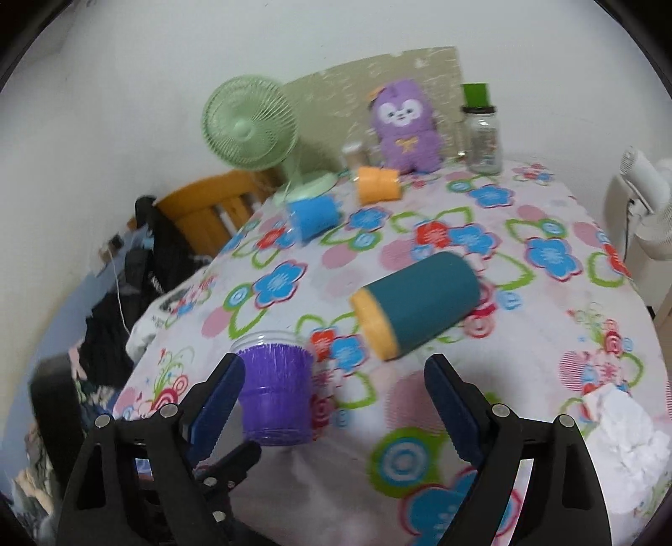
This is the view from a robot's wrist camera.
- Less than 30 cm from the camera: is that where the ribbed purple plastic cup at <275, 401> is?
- yes
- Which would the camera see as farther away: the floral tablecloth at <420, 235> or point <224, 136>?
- point <224, 136>
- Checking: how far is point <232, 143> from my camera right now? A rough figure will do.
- 44 cm
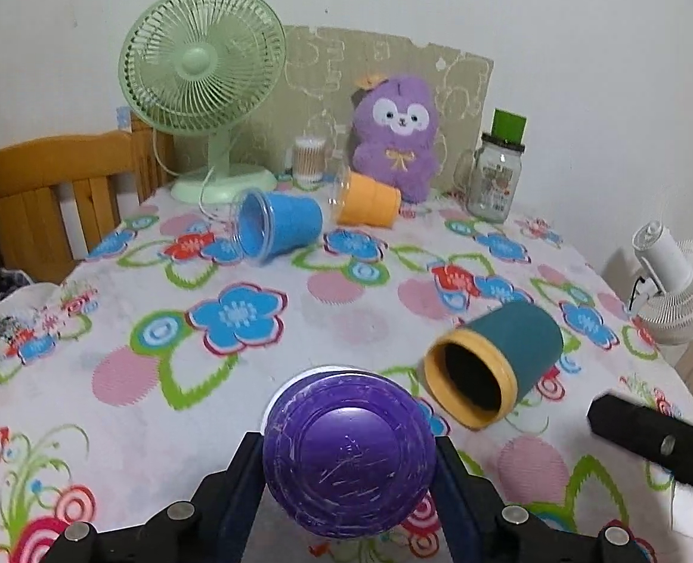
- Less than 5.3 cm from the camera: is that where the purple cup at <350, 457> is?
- no
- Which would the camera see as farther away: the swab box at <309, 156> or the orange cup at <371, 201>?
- the swab box
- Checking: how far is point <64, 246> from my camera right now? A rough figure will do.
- 68 cm
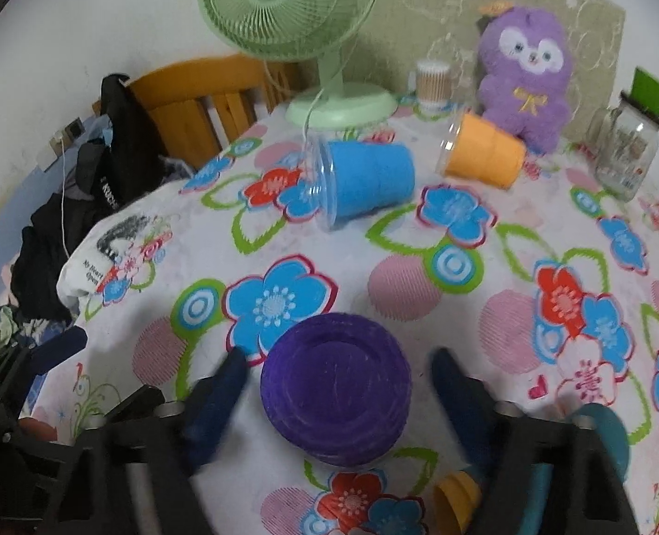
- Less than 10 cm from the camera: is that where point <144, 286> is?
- no
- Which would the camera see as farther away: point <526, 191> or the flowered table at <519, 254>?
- point <526, 191>
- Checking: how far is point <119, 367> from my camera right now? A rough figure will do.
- 19 cm
